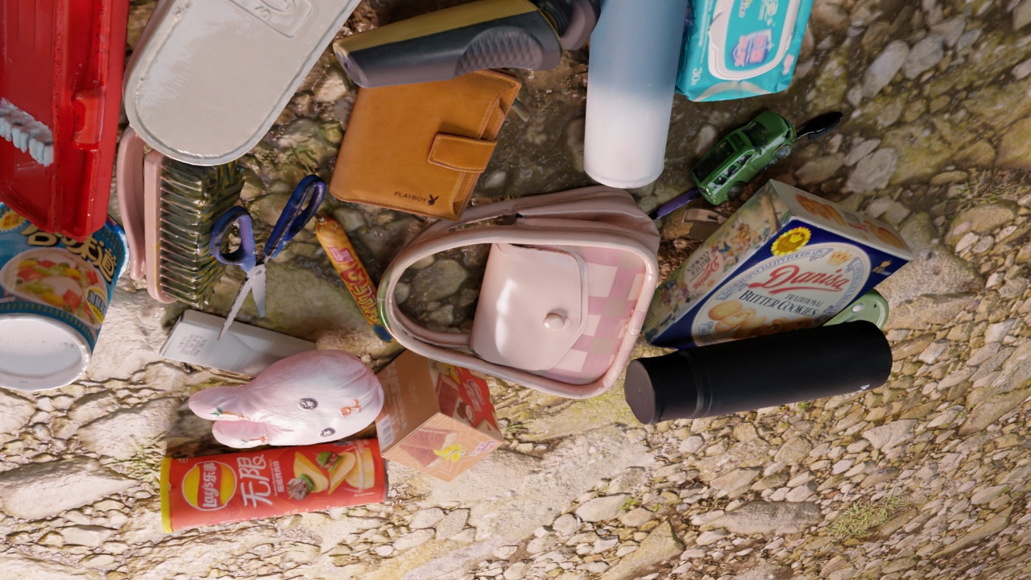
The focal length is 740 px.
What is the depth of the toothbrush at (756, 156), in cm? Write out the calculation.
Opposite edges: (649, 216), (841, 112)
Actual size across the view ≈ 19.4 cm
Size in pixels = sqrt((841 - 649)^2 + (216 - 112)^2) = 218 px
Distance = focal length * actual size / size in pixels = 740 * 19.4 / 218 = 65.9 cm
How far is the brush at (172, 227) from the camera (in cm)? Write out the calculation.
Opposite edges: (127, 128), (200, 303)
Actual size across the view ≈ 13.3 cm
Size in pixels = sqrt((200 - 127)^2 + (303 - 128)^2) = 190 px
Distance = focal length * actual size / size in pixels = 740 * 13.3 / 190 = 51.8 cm
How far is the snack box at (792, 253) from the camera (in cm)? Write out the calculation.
Opposite edges: (660, 286), (911, 260)
Actual size across the view ≈ 23.0 cm
Size in pixels = sqrt((911 - 660)^2 + (286 - 260)^2) = 252 px
Distance = focal length * actual size / size in pixels = 740 * 23.0 / 252 = 67.5 cm
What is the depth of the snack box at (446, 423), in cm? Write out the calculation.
Opposite edges: (439, 362), (439, 479)
Actual size across the view ≈ 11.3 cm
Size in pixels = 479 - 362 = 117 px
Distance = focal length * actual size / size in pixels = 740 * 11.3 / 117 = 71.5 cm
